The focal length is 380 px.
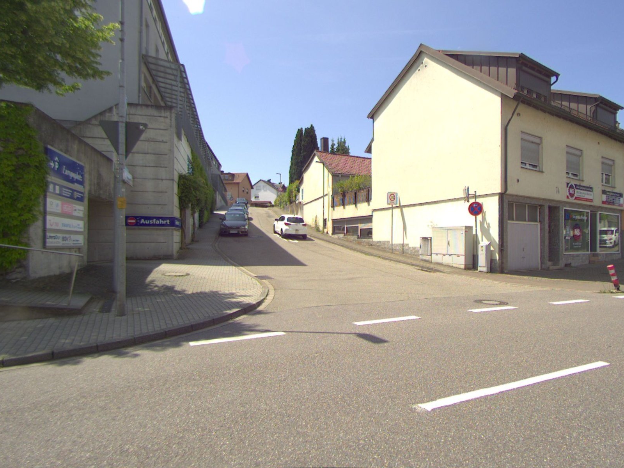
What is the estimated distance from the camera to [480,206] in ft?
52.3

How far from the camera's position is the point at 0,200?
8.32 meters

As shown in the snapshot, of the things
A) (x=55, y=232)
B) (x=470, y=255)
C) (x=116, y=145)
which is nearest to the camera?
(x=116, y=145)

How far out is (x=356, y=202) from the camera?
24553 mm

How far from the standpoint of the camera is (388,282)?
11865 millimetres

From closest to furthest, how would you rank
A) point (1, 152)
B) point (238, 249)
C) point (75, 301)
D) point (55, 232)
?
point (75, 301) < point (1, 152) < point (55, 232) < point (238, 249)

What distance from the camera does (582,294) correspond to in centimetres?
1072

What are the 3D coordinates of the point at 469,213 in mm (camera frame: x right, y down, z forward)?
(6804, -856, 16233)

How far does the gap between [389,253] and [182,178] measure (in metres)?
10.6

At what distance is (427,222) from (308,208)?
16.3 metres

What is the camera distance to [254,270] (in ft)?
44.5

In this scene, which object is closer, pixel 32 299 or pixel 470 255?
pixel 32 299

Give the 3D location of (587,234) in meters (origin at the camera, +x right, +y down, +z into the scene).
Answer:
(15.40, 0.05, 20.62)

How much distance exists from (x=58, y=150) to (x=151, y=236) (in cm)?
626

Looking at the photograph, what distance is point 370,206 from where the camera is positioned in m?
23.2

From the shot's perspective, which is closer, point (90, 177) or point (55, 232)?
point (55, 232)

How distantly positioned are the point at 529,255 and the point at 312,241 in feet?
39.4

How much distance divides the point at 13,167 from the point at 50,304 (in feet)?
10.8

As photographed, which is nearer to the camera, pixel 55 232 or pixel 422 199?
pixel 55 232

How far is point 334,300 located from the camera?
9288 mm

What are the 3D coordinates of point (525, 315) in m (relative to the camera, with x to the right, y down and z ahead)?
(4.35, 1.59, 7.56)

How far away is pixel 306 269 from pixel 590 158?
17.0 metres

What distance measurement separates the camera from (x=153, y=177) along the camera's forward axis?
16122 mm
